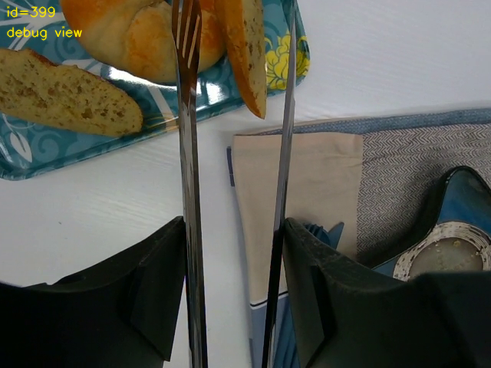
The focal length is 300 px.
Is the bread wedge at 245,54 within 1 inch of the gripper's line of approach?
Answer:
no
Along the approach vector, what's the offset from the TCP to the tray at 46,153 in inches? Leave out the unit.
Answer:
3.6
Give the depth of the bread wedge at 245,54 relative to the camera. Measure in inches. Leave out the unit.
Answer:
7.2
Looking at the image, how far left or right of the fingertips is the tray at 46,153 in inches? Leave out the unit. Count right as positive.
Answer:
-6.2
